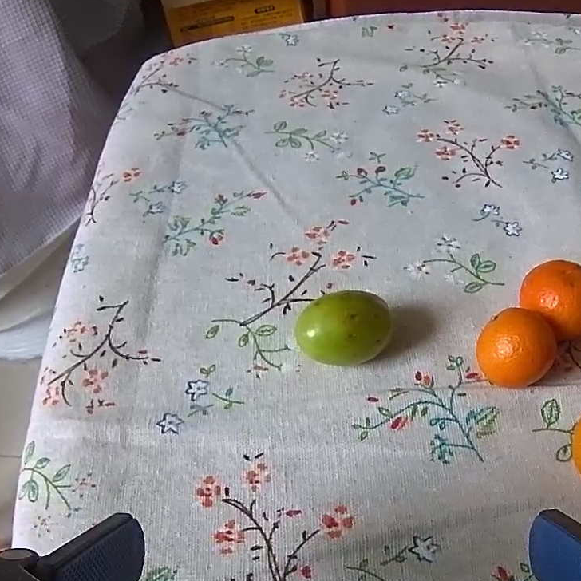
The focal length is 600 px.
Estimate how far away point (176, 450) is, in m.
0.207
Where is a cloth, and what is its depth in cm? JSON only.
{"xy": [330, 519], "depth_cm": 19.1}
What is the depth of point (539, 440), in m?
0.203
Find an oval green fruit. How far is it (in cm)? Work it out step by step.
Location: (343, 329)
Edge pixels: (295, 328), (391, 328)
Span in the image = 391 − 295 = 96 px
True span ≈ 3.4 cm
Distance from the camera = focal length × true span ÷ span in the image = 600 × 3.4 ÷ 96 = 21.2 cm
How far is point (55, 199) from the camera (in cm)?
49.7
